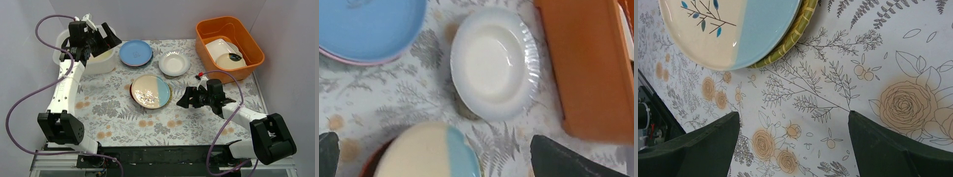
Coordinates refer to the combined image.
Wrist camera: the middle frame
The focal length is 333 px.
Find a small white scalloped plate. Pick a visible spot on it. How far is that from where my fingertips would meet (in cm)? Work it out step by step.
Where the fingertips would meet: at (433, 140), depth ≈ 14.9 cm
Small white scalloped plate: at (494, 64), depth ≈ 55.7 cm
Forward = object depth - fingertip depth = 55.7 - 14.9 = 40.8 cm
Right of the fingertips ≈ 9.8 cm
Down from the fingertips ≈ -7.9 cm
Distance = √(forward² + right² + down²) = √(40.8² + 9.8² + (-7.9)²) = 42.7 cm
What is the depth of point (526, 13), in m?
0.64
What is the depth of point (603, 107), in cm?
56.9
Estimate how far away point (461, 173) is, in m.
0.48
